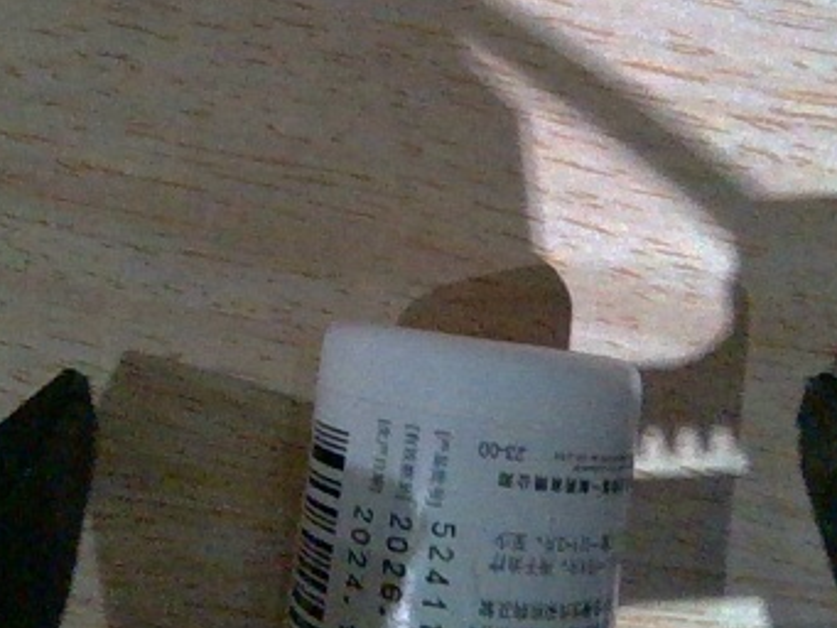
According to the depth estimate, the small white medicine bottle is eight centimetres from the camera.
